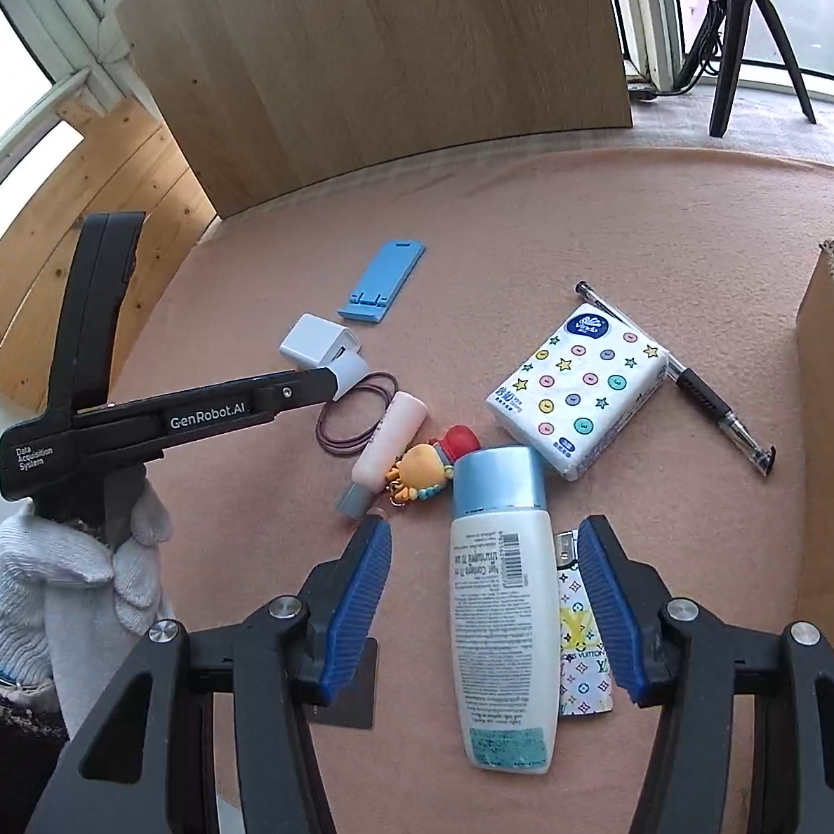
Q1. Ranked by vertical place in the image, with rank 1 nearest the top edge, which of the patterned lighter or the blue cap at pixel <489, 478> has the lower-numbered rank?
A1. the blue cap

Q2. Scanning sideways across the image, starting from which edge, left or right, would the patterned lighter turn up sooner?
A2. right

